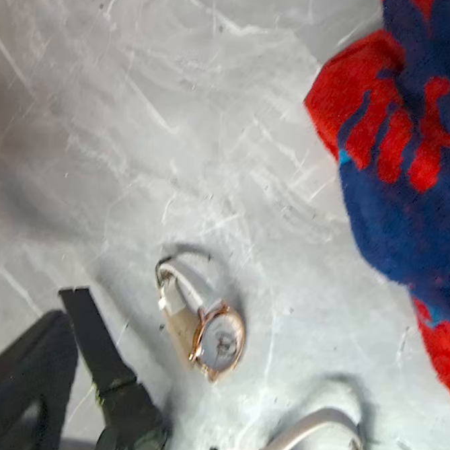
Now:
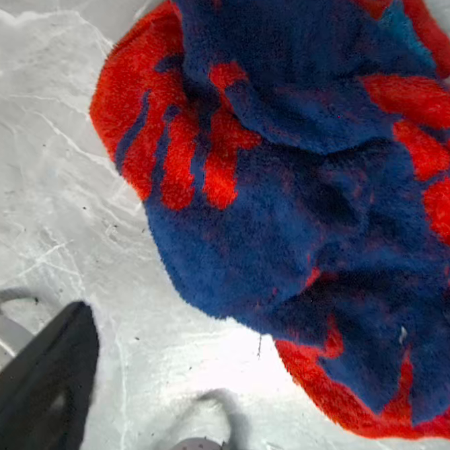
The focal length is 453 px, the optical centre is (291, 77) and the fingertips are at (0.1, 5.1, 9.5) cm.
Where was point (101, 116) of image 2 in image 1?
[320, 105]
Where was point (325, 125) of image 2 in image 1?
out of view
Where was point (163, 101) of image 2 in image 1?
[384, 98]
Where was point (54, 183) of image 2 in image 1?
[245, 163]
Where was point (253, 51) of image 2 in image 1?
out of view
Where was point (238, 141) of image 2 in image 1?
[443, 139]
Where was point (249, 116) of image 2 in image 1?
out of view
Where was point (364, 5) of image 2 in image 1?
out of view
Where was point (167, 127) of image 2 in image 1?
[388, 117]
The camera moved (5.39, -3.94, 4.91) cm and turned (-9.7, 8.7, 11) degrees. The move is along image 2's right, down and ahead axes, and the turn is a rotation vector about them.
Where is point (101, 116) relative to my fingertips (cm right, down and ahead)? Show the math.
Match in image 1: (320, 105)
Lens distortion: small
Corrected for the turn = (320, 105) rotated by (9.7, -8.7, -11) degrees = (249, 29)
Parallax in x = 249 − 101 = 148 px
Pixels from centre = 249 − 291 = -42 px
Depth = (focal length × move right − pixels from centre × move ahead) / parallax = (453 × 5.39 − (-42) × 4.91) / 148 = (2441.67 − (-206.22)) / 148 = 2647.89 / 148 = 17.9 cm
Right of the camera = (x − centre x) × depth / focal length = (101 − 291) × 17.9 / 453 = -7.5 cm
Down from the camera = (y − centre y) × depth / focal length = (116 − 77) × 17.9 / 453 = 1.5 cm
Offset = (right, down, depth) − fingertips = (-7.5, 1.5, 17.9) − (0.1, 5.1, 9.5) = (-7.6, -3.6, 8.4) cm
Between the fingers? no
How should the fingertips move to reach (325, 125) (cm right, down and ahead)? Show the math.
Match in image 1: out of view, so can't triangulate
Estimated depth ≈ 16.0 cm
Right of the camera = (x − centre x) × depth / focal length = (325 − 291) × 16.0 / 453 = 1.2 cm
Down from the camera = (y − centre y) × depth / focal length = (125 − 77) × 16.0 / 453 = 1.7 cm
Offset = (right, down, depth) − fingertips = (1.2, 1.7, 16.0) − (0.1, 5.1, 9.5) = (1.1, -3.4, 6.5) cm
Between the fingers? no
